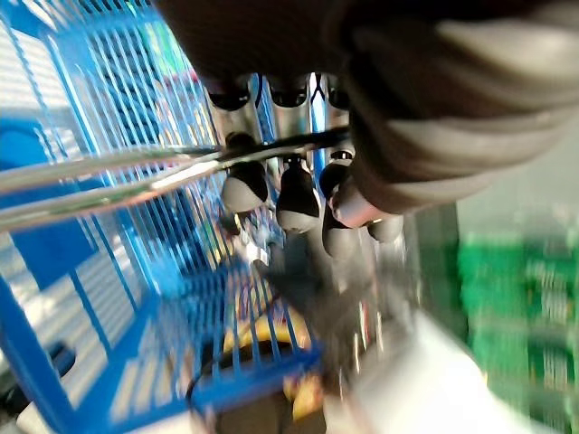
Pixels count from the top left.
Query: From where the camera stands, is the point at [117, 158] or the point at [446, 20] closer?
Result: It's the point at [446, 20].
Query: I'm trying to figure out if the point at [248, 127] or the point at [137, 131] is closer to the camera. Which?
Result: The point at [248, 127] is closest.
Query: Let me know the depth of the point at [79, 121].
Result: Its depth is about 357 mm.
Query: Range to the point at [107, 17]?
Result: Its depth is about 337 mm.
